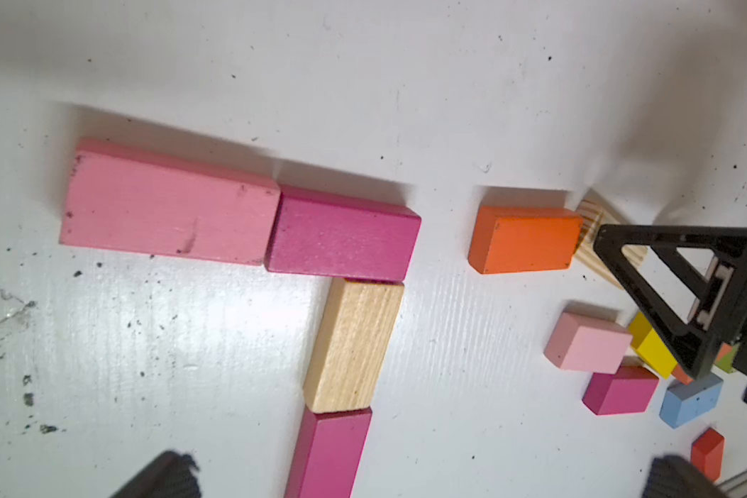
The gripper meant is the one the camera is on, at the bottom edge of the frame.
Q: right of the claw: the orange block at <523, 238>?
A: yep
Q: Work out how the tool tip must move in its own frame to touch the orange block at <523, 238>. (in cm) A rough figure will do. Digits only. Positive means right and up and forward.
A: [5, -3, 14]
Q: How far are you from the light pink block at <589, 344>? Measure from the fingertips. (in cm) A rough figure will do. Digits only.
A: 23
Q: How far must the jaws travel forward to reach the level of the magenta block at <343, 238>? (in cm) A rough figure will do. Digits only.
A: 10
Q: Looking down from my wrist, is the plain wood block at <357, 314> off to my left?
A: yep
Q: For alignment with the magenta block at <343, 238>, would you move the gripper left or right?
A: left
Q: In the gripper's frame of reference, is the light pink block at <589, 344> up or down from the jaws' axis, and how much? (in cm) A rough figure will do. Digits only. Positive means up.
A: -12
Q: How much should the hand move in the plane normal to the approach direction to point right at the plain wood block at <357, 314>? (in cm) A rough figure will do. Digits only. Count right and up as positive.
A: [-3, -4]
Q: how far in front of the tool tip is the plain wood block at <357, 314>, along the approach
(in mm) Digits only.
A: 100
